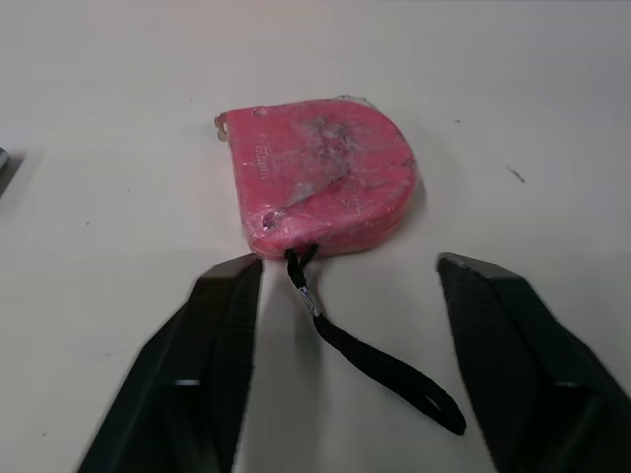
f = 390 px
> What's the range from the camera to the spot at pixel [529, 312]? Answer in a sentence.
The camera is 68 mm from the spot at pixel [529, 312].
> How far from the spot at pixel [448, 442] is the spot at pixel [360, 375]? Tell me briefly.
About 26 mm, straight-line.
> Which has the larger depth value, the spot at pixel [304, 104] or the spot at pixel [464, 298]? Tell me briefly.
Probably the spot at pixel [304, 104].
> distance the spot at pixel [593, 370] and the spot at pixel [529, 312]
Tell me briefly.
Somewhere around 12 mm.
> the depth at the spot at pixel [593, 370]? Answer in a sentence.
The camera is 62 mm from the spot at pixel [593, 370].
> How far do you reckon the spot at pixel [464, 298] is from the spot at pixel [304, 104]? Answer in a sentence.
They're about 88 mm apart.
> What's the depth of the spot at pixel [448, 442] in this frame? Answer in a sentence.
It's roughly 92 mm from the lens.
